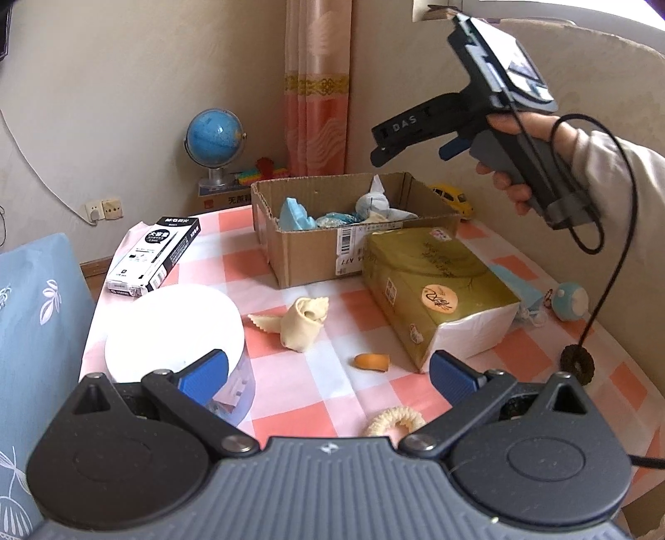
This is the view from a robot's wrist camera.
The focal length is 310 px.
Query: Say whether point (223, 221) sits closer to the lens than the cream toy near (301, 324) does. Write 1 for yes and 0 for no.
Result: 0
Query: Is the white lid near (175, 332) less than 100 mm away from where the picture was taken? Write 1 for yes and 0 for no.
Result: 0
Query: Verify: the tissue pack near (432, 287) has smaller depth from the camera than point (177, 33). Write 1 for yes and 0 for no.
Result: 1
